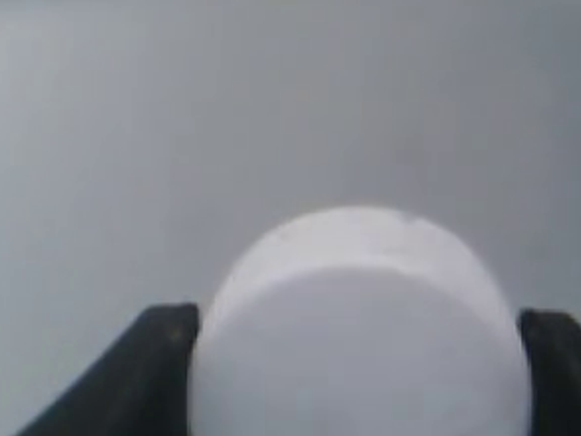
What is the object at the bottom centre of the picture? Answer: It is a white, rounded object that resembles a cap or lid.
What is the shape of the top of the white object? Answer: Round, like a disc
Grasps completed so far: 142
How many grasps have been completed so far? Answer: 142 grasps
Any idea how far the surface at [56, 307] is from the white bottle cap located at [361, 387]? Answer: Approx. 0.136 metres.
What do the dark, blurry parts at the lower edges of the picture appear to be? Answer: The gripper's fingers
